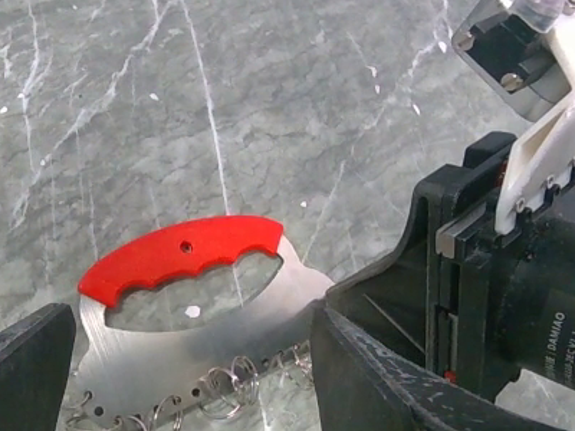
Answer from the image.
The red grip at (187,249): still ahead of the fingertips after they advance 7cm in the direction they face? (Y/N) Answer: Y
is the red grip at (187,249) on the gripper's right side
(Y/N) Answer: N
